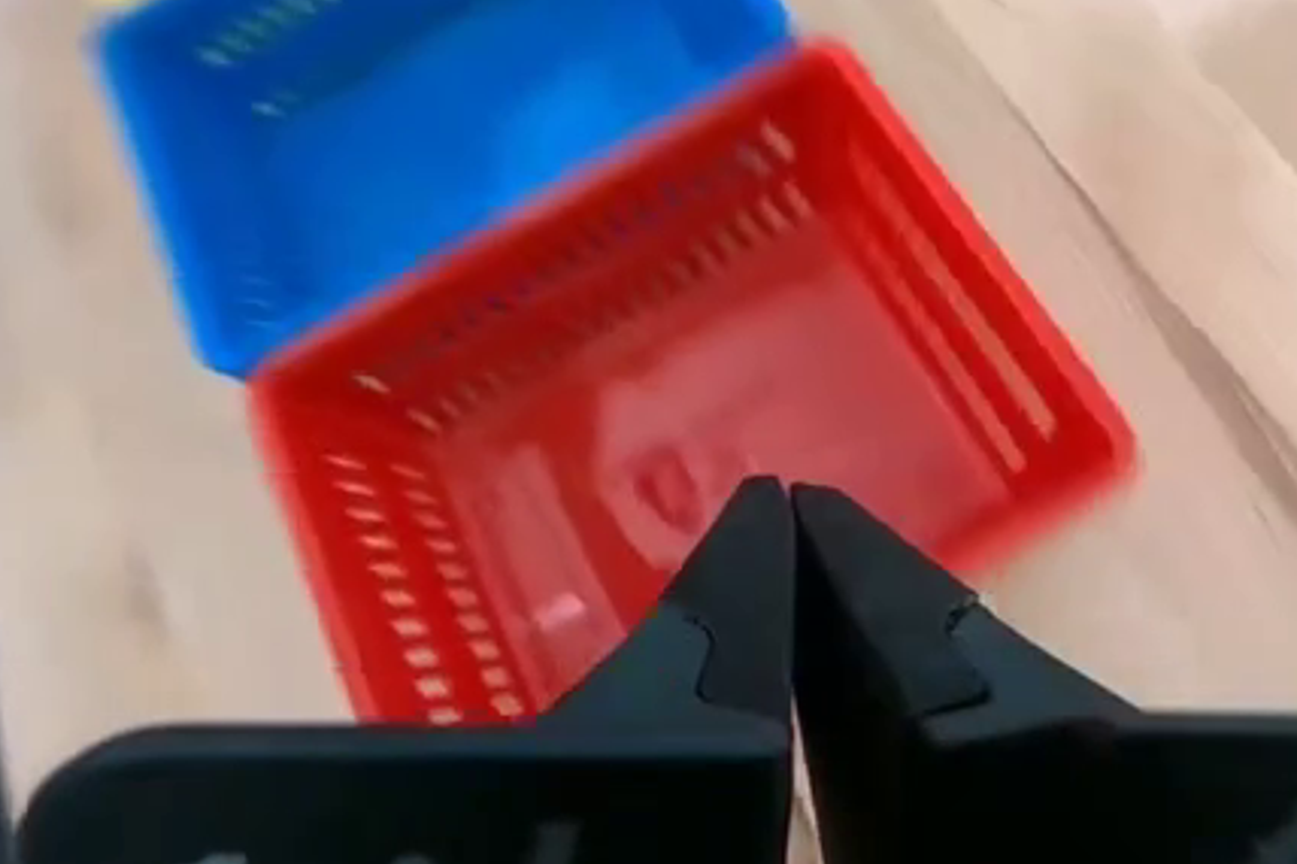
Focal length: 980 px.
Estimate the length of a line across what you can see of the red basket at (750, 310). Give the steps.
True span ≈ 15.4 cm
Opposite edges: (332, 636), (991, 245)
Span in the image = √((991 − 332)² + (636 − 245)²) = 766 px
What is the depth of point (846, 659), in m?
0.075
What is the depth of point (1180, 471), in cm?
23.9
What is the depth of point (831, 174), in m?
0.252
